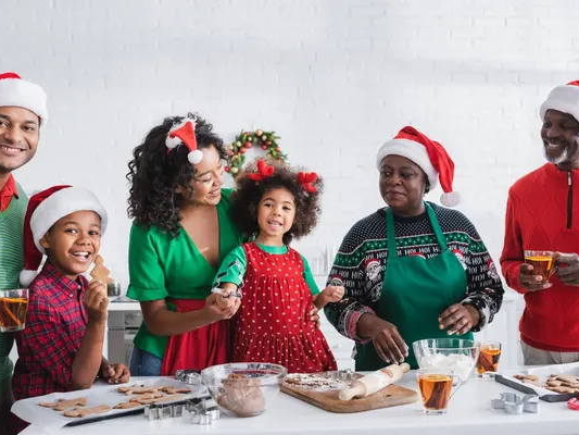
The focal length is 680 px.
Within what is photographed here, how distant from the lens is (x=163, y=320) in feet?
7.47

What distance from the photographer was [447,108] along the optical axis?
5.31 m

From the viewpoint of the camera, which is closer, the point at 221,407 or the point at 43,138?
the point at 221,407

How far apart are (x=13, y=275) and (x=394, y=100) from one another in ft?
12.0

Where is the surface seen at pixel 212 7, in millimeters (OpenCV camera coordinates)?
(-587, -1602, 5216)

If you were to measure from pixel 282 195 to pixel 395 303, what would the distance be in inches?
22.8

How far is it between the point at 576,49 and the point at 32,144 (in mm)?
4436

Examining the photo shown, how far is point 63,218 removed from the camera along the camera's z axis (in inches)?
88.2

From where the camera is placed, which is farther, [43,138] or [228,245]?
[43,138]

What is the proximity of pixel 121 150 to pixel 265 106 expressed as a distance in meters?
1.15

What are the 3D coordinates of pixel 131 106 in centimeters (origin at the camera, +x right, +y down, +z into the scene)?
(-120, -85, 523)

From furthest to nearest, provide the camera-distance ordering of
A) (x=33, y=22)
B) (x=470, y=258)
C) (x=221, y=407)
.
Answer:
1. (x=33, y=22)
2. (x=470, y=258)
3. (x=221, y=407)

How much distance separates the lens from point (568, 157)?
265 centimetres

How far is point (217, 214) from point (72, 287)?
1.91 feet

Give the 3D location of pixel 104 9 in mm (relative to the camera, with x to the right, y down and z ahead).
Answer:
(-1396, -1573, 5193)

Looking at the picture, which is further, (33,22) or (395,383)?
(33,22)

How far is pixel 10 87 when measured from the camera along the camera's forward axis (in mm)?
2346

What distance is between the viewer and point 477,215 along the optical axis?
532cm

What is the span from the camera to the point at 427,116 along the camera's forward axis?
5.31 meters

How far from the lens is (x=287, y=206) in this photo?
2563 millimetres

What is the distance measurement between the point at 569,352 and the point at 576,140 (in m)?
0.82

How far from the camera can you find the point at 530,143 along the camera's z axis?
17.4 ft

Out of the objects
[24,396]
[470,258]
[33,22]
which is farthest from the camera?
[33,22]
